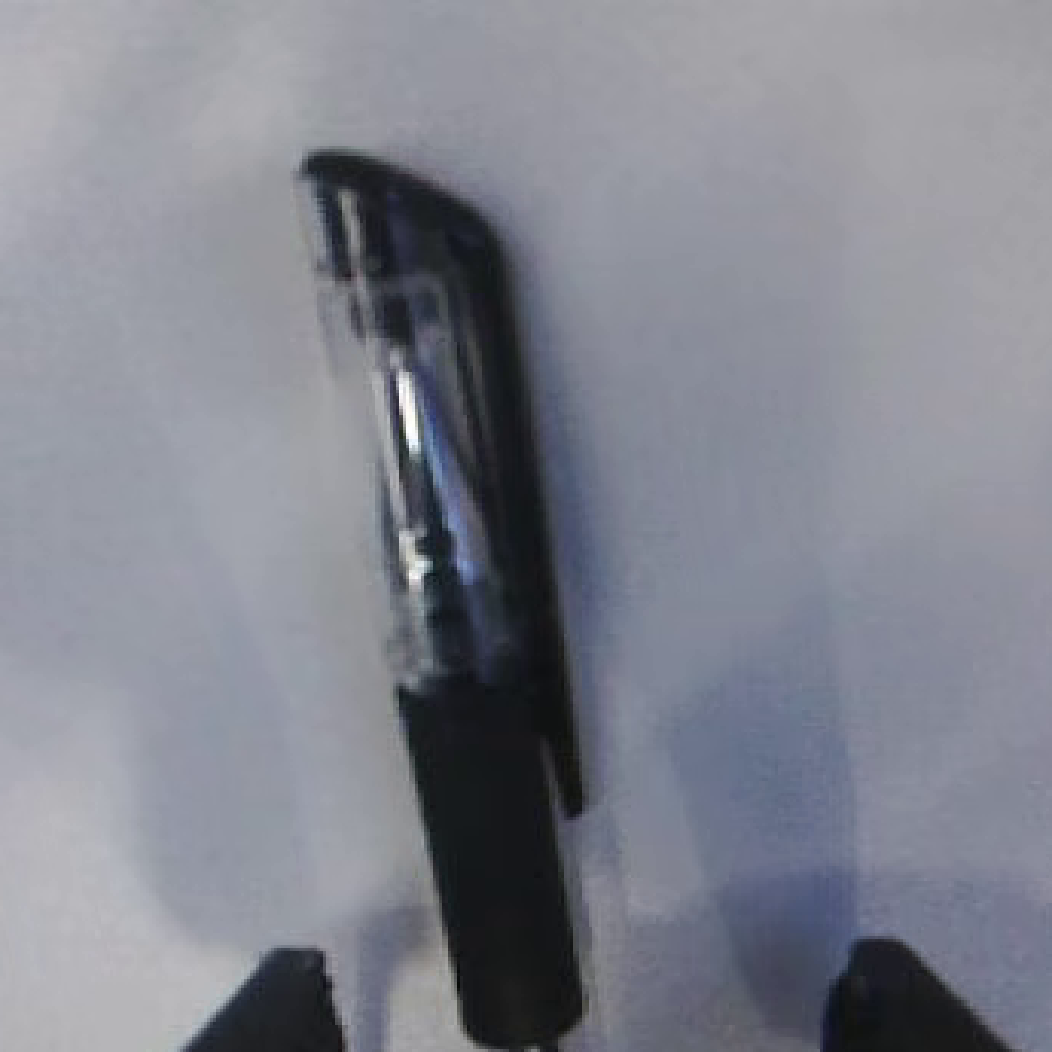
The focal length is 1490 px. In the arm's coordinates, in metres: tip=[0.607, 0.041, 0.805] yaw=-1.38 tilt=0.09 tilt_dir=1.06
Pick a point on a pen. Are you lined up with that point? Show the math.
Pen: pixel (477, 766)
Where the gripper would land: (573, 989)
Gap right in the image: about -0.007 m
Gap up in the image: about 0.020 m
Image right, in the arm's axes = (cos(yaw), sin(yaw)) = (cos(-1.38), sin(-1.38)) = (0.190, -0.982)
Image up, in the arm's axes = (-sin(yaw), cos(yaw)) = (0.982, 0.190)
Move = gap right * image right + gap up * image up = -0.007 * (0.190, -0.982) + 0.020 * (0.982, 0.190) = (0.018, 0.011) m
Target = tip + move = (0.607, 0.041) + (0.018, 0.011) = (0.625, 0.052) m
Distance to move = sqrt(0.018^2 + 0.011^2) = 0.021 m
Lined up (within 0.02 m)? 0.021 >= 0.02, so no
